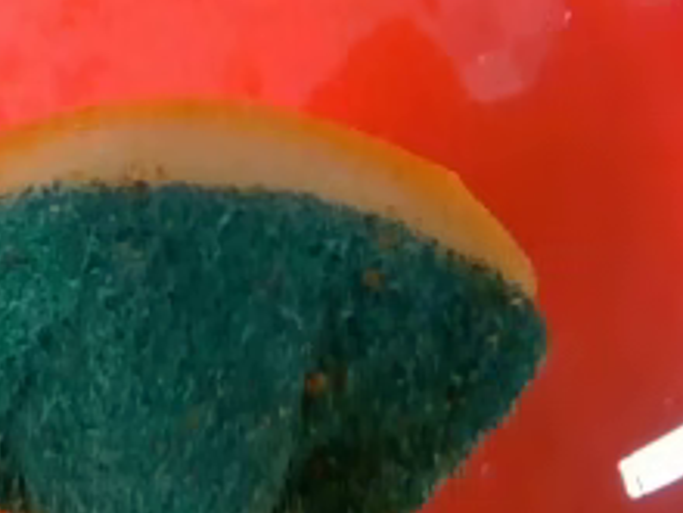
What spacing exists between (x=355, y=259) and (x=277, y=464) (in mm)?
18

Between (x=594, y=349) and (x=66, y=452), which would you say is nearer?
(x=66, y=452)

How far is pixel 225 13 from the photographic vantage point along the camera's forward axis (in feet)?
0.66

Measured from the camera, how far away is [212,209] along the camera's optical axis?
79mm

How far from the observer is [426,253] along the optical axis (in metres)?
0.09

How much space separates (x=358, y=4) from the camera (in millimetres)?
210

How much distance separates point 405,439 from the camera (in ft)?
0.29

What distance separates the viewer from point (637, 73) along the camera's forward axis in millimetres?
229

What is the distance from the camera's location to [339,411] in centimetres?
8.5

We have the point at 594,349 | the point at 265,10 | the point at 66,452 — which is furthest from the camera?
the point at 594,349

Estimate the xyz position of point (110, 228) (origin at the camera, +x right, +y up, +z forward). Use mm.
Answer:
(-18, 2, 77)

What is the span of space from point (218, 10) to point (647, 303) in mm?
115

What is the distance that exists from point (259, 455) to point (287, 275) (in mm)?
14

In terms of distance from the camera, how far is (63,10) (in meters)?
0.19

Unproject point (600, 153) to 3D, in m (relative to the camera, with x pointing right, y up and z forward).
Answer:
(0.054, 0.022, 0.230)

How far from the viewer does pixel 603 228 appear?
23.3 centimetres

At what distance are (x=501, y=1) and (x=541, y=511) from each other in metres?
0.11

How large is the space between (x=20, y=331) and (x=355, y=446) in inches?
1.18

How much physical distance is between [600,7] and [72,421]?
178 mm

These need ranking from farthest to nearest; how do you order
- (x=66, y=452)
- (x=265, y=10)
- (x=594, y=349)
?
(x=594, y=349) → (x=265, y=10) → (x=66, y=452)

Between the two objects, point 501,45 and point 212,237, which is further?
point 501,45

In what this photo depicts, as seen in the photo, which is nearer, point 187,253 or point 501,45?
point 187,253

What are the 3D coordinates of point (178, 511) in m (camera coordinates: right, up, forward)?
(-0.013, -0.019, 0.076)
